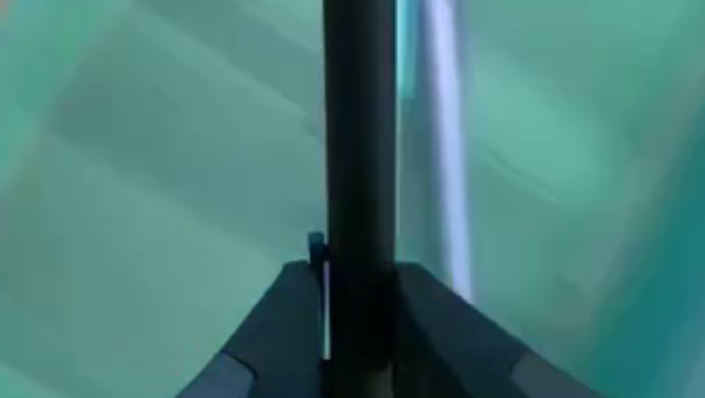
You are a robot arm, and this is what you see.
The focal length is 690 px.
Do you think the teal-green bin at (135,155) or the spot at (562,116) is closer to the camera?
the teal-green bin at (135,155)

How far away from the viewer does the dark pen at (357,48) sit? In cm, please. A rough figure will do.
9 cm

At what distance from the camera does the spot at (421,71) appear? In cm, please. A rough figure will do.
22 cm

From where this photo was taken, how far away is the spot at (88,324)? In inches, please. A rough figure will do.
7 in

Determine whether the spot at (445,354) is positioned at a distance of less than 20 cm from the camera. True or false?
true

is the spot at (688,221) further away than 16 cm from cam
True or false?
true

